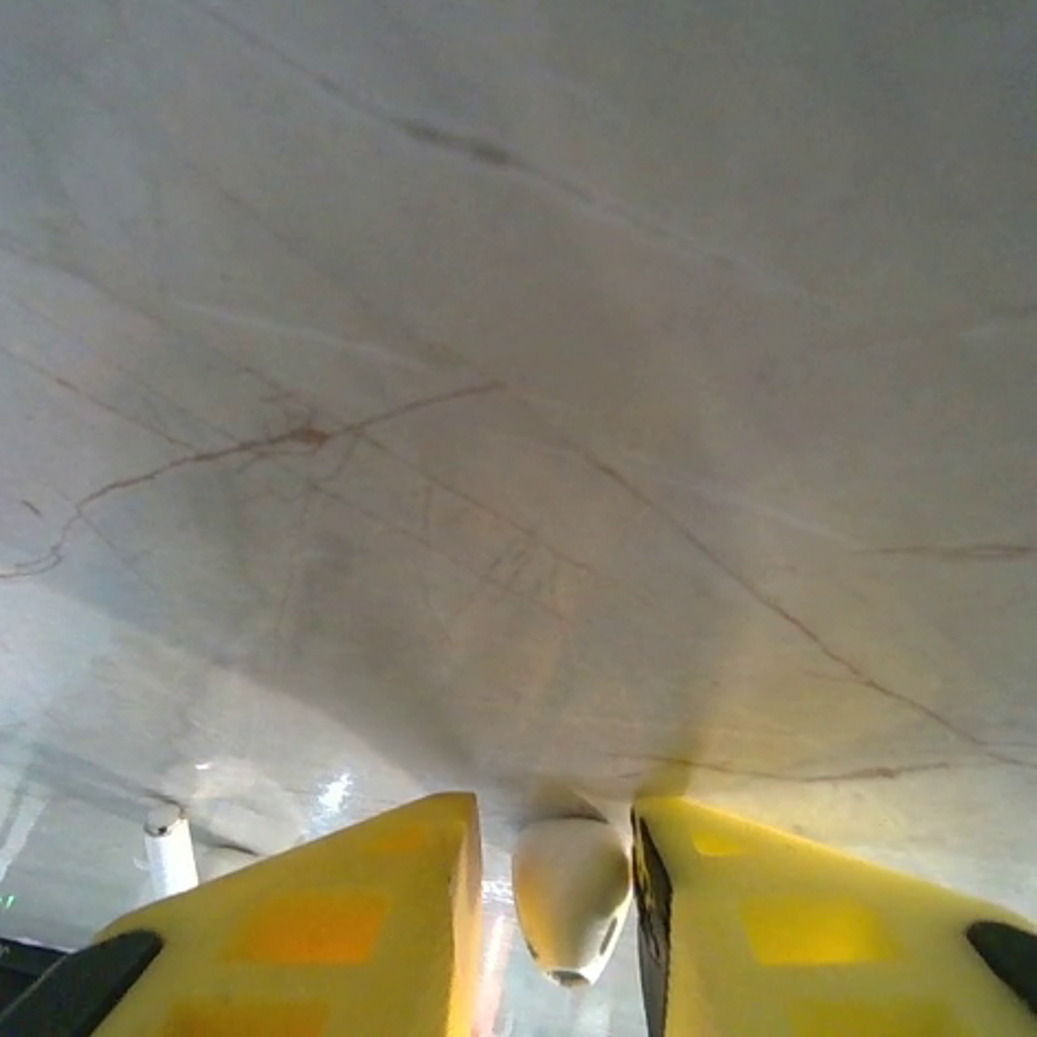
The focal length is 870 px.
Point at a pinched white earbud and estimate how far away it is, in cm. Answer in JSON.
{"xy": [574, 901], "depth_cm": 9.2}
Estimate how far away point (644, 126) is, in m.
0.034
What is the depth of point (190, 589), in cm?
7.5
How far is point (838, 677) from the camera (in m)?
0.063
